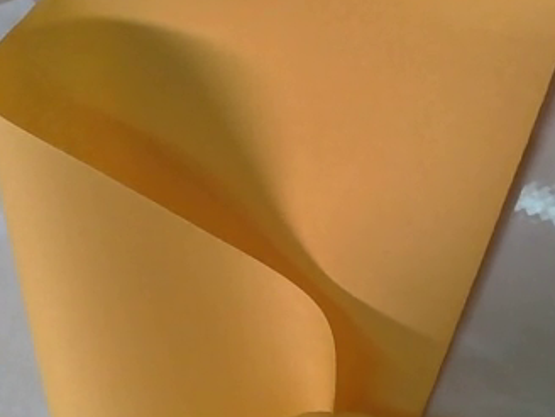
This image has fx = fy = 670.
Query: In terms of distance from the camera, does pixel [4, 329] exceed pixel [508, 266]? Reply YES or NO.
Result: YES.
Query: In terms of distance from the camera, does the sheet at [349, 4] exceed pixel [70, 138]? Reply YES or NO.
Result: NO.
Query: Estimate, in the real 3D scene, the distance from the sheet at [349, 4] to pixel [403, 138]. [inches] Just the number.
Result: 0.8
